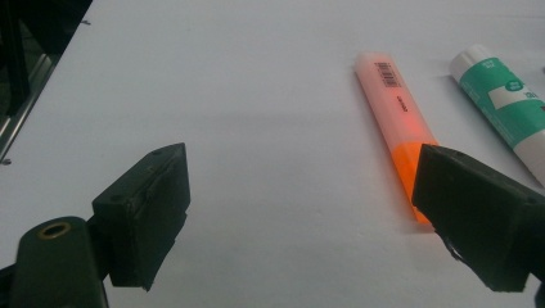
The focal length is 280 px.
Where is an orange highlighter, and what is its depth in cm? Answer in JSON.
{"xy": [391, 116], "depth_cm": 15.8}
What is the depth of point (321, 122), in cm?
16.9
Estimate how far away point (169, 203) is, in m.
0.079
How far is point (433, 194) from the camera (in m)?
0.089
